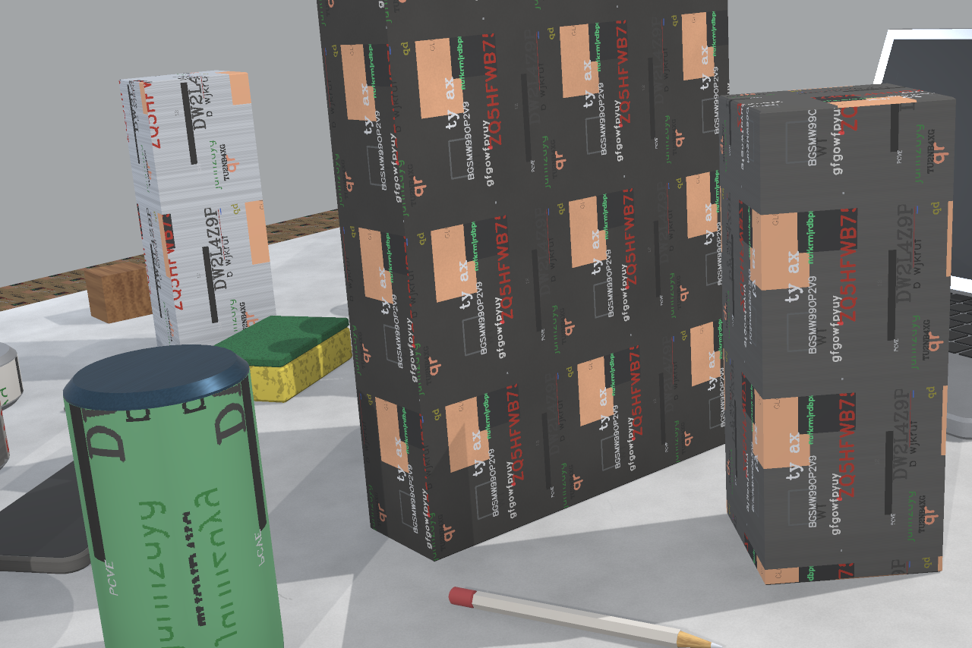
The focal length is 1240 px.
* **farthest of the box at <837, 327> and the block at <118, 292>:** The block.
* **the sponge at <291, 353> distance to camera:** 793 mm.
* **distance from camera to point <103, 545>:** 439 mm.
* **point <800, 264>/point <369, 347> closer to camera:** Point <800, 264>.
